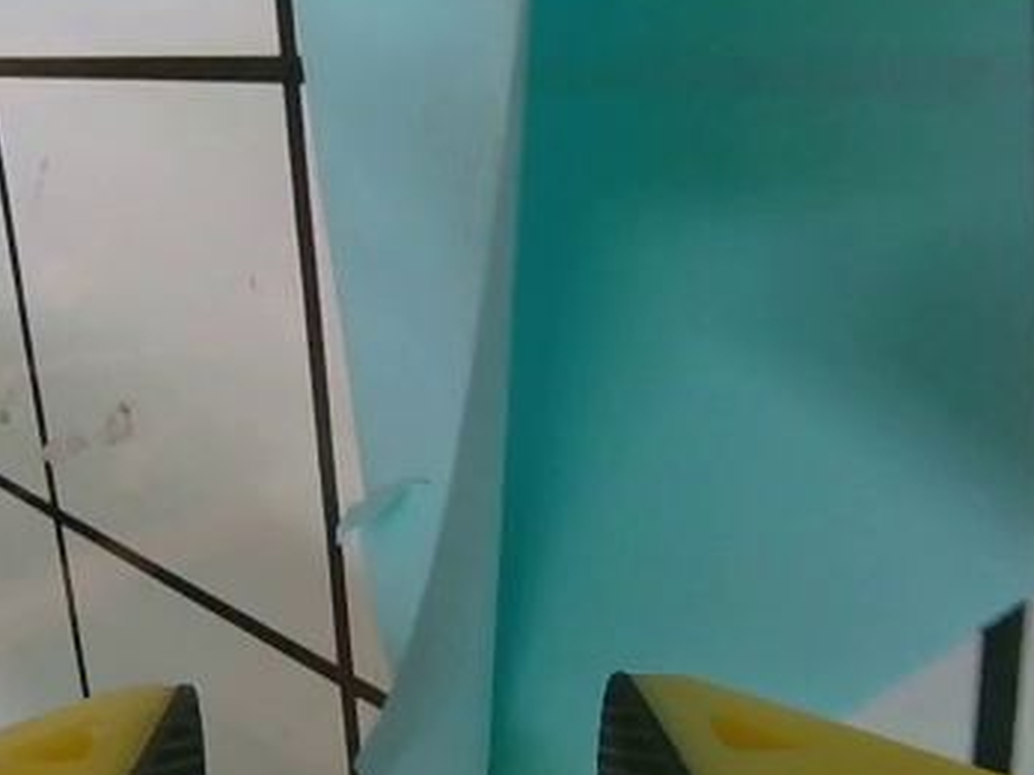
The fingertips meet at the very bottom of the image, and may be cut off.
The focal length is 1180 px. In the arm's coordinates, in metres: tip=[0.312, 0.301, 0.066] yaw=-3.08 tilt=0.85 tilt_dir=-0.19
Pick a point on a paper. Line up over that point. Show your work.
Paper: pixel (765, 212)
Where the gripper would land: (762, 526)
Gap right in the image: about -0.002 m
Gap up in the image: about 0.034 m
Image right, in the arm's axes = (cos(yaw), sin(yaw)) = (cos(-3.08), sin(-3.08)) = (-0.998, -0.062)
Image up, in the arm's axes = (-sin(yaw), cos(yaw)) = (0.062, -0.998)
Move = gap right * image right + gap up * image up = -0.002 * (-0.998, -0.062) + 0.034 * (0.062, -0.998) = (0.004, -0.034) m
Target = tip + move = (0.312, 0.301) + (0.004, -0.034) = (0.316, 0.267) m
Length of the move = sqrt(0.004^2 + (-0.034)^2) = 0.034 m
Lined up to begin with (within 0.02 m)? 0.034 >= 0.02, so no
